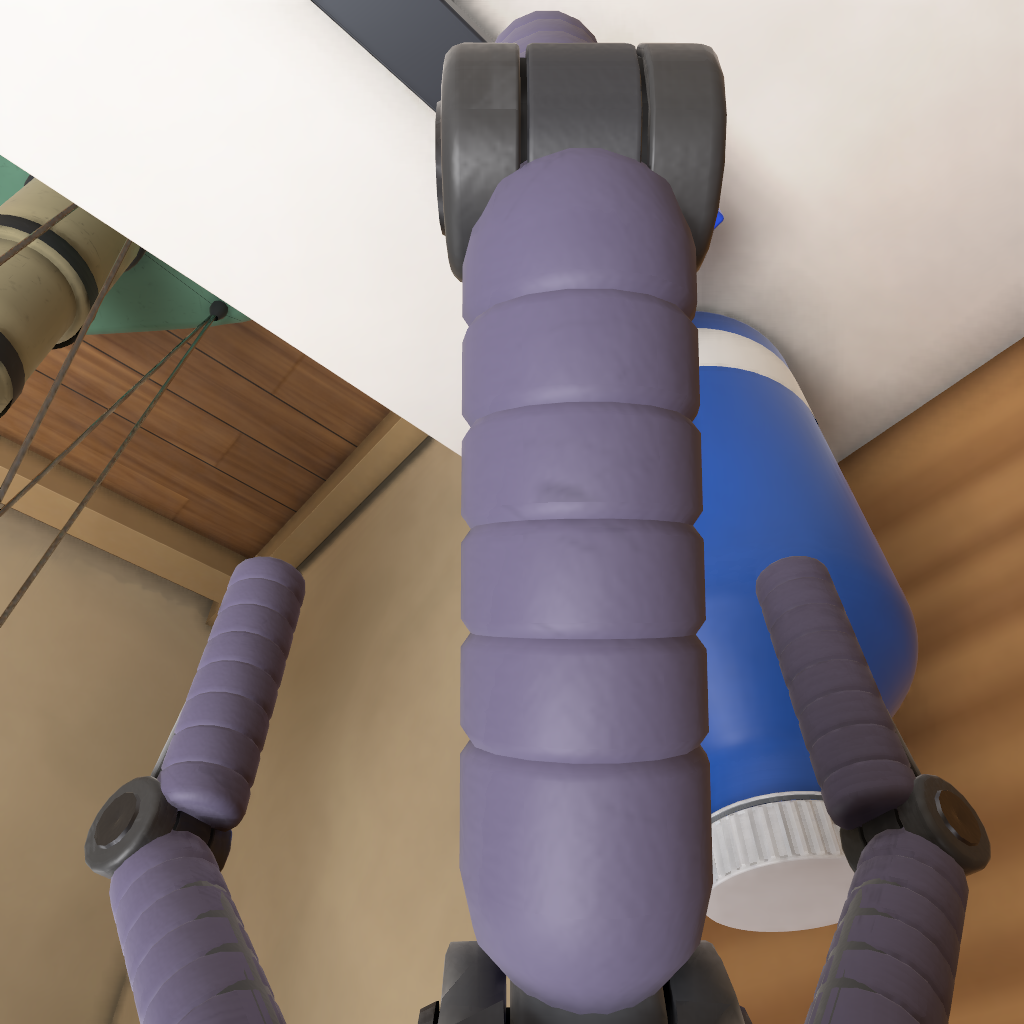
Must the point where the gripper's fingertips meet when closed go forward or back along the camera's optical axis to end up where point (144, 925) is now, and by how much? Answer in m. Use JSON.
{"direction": "back", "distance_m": 0.034}

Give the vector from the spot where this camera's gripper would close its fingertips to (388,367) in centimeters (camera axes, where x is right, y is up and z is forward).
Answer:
(-8.5, 8.6, 37.7)

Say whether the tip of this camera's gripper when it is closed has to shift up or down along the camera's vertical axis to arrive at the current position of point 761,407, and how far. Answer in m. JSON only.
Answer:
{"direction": "up", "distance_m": 0.045}

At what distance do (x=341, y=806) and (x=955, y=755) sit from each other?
0.936 meters

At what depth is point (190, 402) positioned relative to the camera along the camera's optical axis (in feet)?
5.411

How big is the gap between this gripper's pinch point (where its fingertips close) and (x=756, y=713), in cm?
22.8

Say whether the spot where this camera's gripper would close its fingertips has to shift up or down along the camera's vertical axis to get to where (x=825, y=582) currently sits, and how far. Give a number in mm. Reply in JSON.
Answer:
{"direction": "down", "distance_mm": 22}

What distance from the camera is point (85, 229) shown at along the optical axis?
1032 millimetres

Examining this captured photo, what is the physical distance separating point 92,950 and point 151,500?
36.80 inches

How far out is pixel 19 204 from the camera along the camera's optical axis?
3.278ft

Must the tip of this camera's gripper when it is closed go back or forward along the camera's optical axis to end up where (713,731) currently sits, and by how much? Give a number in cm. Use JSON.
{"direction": "forward", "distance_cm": 19.1}

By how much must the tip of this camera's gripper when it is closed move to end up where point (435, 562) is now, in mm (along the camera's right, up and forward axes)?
(-133, -95, 1180)

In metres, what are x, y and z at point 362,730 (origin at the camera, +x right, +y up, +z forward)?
(-0.234, -0.342, 1.214)

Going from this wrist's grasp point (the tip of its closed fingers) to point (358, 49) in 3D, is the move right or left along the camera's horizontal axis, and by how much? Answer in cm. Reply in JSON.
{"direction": "left", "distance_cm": 8.0}

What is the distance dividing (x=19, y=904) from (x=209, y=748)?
1.704 metres

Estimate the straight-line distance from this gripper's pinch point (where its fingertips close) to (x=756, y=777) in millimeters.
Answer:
230

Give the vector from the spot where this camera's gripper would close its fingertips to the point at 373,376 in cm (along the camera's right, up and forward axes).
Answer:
(-9.5, 8.0, 38.2)

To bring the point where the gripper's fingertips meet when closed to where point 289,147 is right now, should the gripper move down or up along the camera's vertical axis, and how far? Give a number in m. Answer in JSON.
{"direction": "up", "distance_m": 0.186}

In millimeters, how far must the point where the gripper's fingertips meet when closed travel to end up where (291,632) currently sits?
54

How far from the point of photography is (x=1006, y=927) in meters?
0.354
